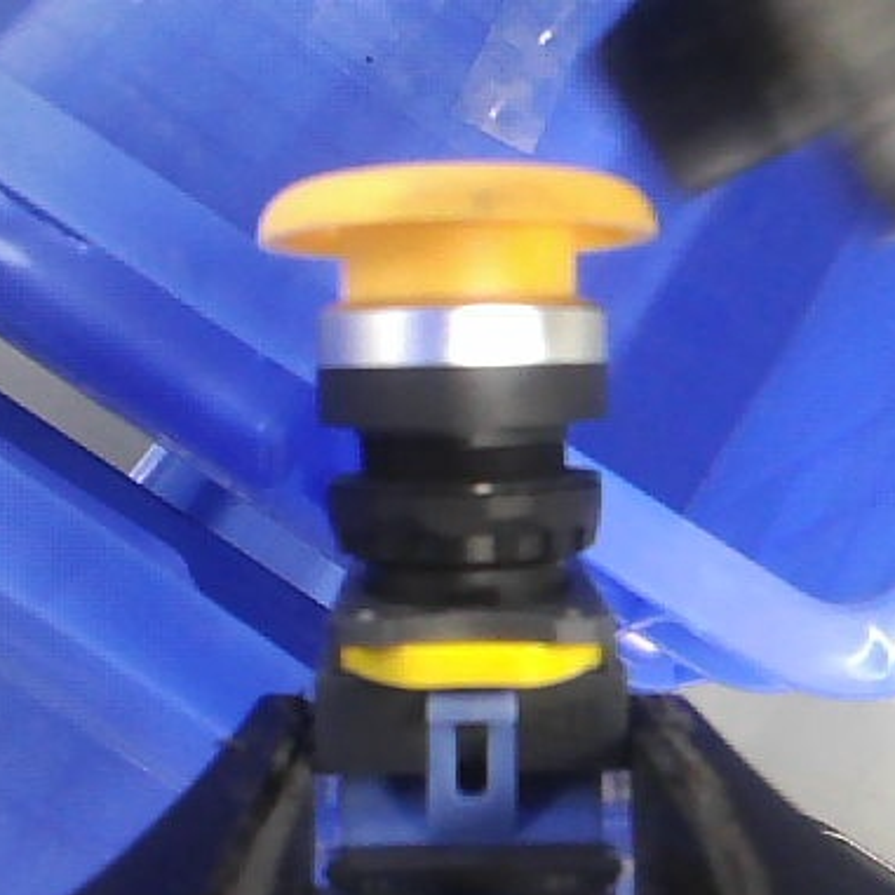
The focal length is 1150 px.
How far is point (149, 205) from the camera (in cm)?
18.6
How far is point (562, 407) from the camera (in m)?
0.108
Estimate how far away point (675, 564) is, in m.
0.183
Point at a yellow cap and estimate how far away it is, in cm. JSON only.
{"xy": [449, 233], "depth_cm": 10.2}
